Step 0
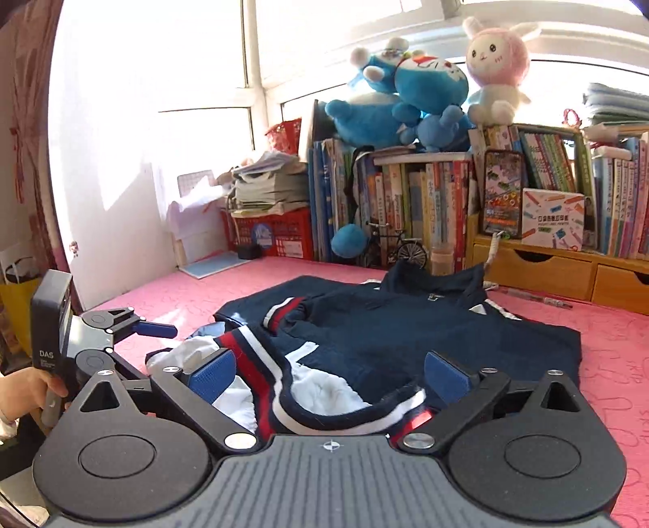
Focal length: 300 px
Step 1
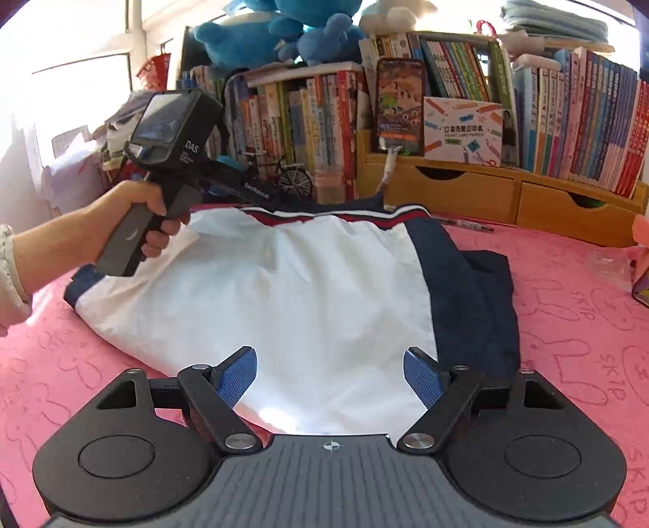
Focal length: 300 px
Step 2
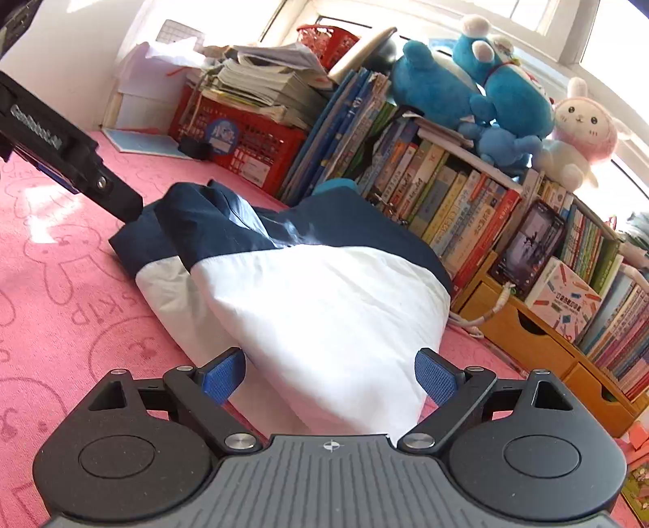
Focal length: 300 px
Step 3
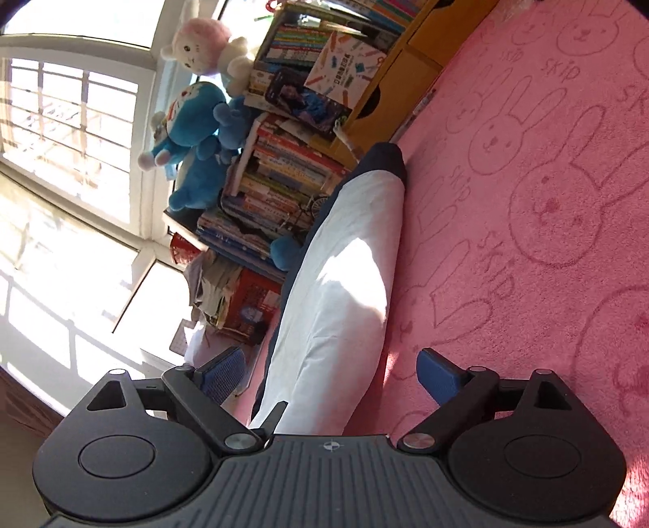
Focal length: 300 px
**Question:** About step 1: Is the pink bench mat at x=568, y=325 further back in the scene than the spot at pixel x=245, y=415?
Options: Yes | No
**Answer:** Yes

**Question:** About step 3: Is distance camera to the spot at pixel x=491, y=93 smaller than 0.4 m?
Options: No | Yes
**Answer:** Yes

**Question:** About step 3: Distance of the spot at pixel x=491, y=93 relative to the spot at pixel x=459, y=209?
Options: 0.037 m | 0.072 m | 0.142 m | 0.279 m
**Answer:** 0.142 m

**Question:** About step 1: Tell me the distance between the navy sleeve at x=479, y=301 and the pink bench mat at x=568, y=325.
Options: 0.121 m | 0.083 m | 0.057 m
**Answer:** 0.121 m

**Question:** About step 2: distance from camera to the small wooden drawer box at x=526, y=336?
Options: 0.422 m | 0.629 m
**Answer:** 0.422 m

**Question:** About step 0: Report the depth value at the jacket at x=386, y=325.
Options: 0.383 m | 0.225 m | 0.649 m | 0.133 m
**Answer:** 0.383 m

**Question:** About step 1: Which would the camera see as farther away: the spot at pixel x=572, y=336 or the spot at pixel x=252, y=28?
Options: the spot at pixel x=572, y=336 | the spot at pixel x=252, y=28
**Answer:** the spot at pixel x=252, y=28

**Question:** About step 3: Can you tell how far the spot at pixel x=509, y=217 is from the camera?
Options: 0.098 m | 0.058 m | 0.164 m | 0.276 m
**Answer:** 0.164 m

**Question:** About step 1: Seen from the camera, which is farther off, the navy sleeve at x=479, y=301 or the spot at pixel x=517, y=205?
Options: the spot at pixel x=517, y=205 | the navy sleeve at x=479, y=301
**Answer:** the spot at pixel x=517, y=205

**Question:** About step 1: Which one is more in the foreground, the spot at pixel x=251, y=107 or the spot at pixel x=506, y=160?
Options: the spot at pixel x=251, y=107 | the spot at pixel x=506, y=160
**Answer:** the spot at pixel x=506, y=160

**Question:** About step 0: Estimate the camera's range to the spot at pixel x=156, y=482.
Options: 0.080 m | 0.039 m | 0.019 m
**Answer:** 0.039 m

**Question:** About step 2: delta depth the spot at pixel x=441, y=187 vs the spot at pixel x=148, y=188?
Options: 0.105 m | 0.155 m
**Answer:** 0.155 m

